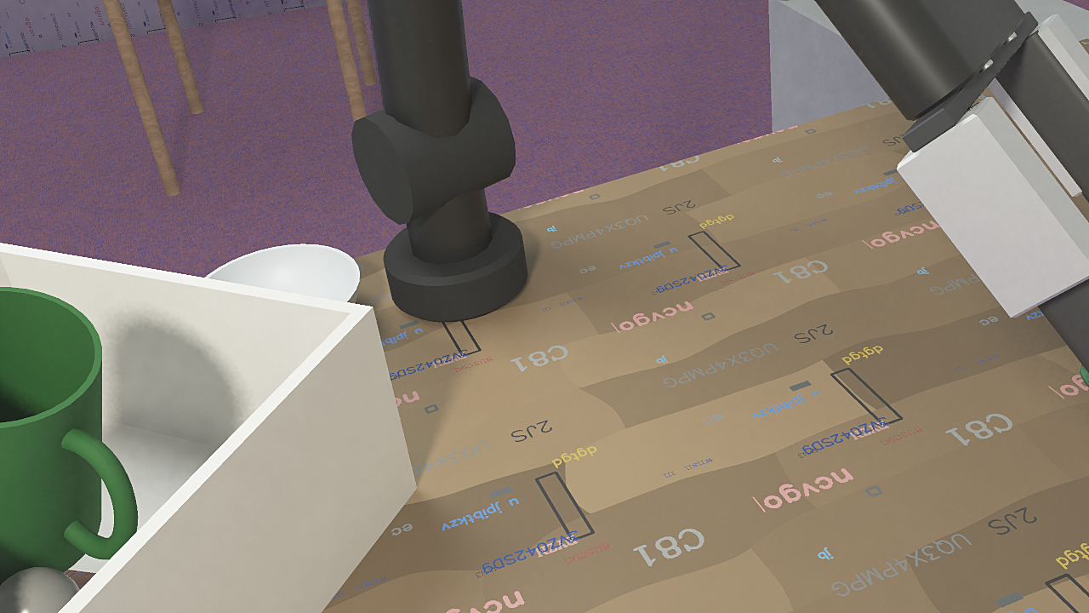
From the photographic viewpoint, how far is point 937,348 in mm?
731

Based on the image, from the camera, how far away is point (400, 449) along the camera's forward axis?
665mm

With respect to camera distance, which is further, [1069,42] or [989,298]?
[989,298]

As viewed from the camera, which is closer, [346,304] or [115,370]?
[346,304]

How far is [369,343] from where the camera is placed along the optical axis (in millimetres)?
623

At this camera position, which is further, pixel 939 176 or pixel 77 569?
pixel 77 569

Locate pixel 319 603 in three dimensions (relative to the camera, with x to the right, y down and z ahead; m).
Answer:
(-0.110, 0.145, 0.616)

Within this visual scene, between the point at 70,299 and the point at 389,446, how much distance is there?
21.4 centimetres

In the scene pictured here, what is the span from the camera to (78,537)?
572 millimetres

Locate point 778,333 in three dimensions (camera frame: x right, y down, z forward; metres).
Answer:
(0.142, 0.016, 0.763)

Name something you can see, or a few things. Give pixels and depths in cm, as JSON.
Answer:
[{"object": "mug", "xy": [54, 439], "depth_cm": 52.9}]

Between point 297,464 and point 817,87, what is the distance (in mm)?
1502

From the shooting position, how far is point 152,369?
0.720 meters

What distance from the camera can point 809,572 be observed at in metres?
0.600

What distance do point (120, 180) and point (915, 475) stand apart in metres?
2.138

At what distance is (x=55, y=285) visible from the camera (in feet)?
2.347

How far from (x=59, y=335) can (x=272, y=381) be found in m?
0.127

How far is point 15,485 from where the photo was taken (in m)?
0.532
